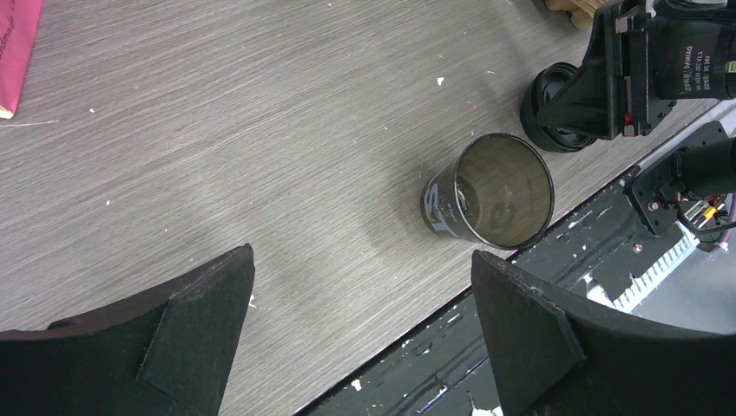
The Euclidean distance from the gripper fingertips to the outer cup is 0.237 m.
